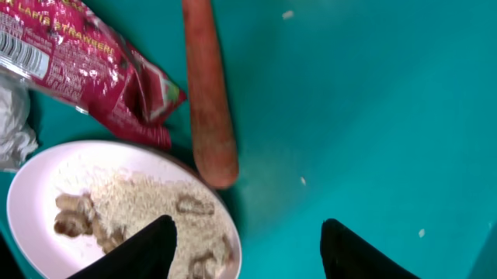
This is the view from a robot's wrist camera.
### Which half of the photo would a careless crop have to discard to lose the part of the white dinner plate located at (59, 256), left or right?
left

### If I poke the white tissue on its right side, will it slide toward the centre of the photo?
no

